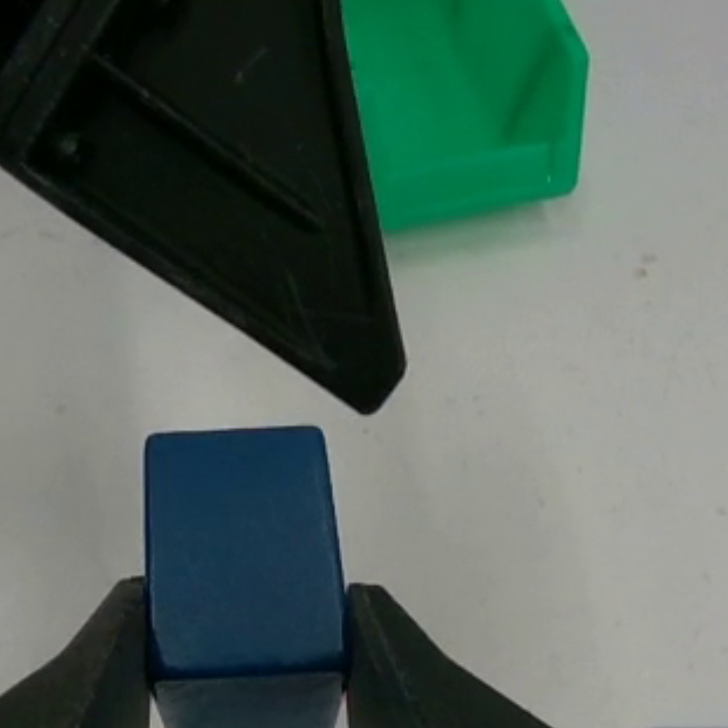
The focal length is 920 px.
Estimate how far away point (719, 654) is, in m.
0.41
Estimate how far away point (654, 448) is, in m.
0.45
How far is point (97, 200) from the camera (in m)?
0.16
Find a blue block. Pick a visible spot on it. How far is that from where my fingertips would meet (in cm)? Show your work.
Where the fingertips would meet: pixel (258, 579), depth ≈ 14.9 cm
Blue block: pixel (244, 584), depth ≈ 13.2 cm
Forward = object depth - fingertip depth = 13.2 - 14.9 = -1.7 cm
Right of the fingertips ≈ -0.2 cm
Down from the fingertips ≈ -0.1 cm
Total distance = √(forward² + right² + down²) = √((-1.7)² + (-0.2)² + (-0.1)²) = 1.7 cm
